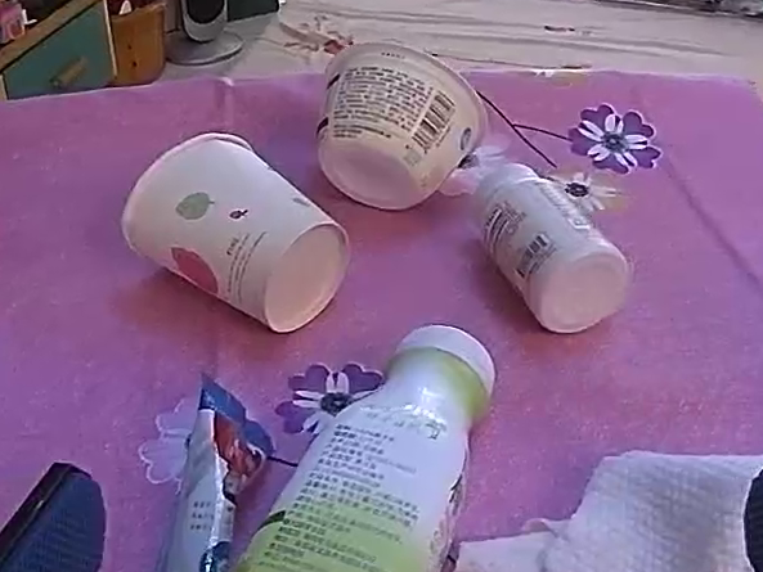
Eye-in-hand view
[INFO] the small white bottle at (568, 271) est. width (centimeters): 4.4
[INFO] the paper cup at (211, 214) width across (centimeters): 6.1
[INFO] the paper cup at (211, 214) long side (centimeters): 10.3
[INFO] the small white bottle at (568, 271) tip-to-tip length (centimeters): 8.7
